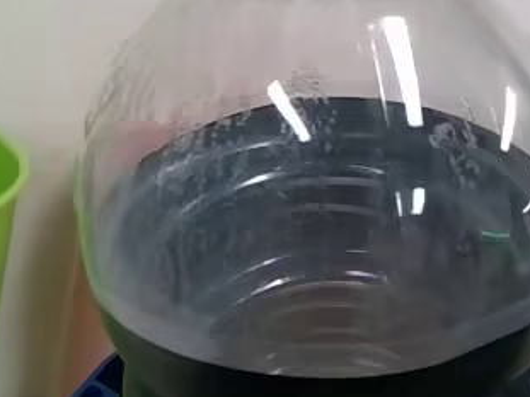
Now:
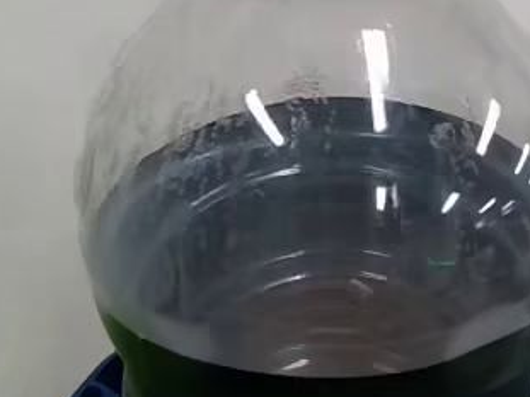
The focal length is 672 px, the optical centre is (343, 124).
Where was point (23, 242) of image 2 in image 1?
out of view
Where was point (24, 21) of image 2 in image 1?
out of view
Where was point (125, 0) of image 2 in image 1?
out of view
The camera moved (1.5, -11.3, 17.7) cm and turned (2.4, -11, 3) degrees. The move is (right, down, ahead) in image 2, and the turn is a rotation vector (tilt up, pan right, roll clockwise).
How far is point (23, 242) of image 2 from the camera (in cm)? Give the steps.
In image 1: out of view, so can't triangulate
Depth ≈ 24.1 cm
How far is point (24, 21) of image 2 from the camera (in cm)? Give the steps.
In image 1: out of view, so can't triangulate
Depth ≈ 22.0 cm
